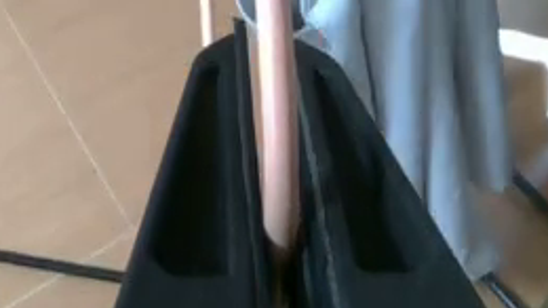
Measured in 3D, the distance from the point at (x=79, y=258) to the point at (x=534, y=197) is 75.3 centimeters.
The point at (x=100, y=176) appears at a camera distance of 126.5 centimeters.
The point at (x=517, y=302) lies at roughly 107.2 centimeters from the camera.
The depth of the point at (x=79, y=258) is 118.0 centimeters.
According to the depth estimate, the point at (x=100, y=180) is 126.0 centimeters from the camera.
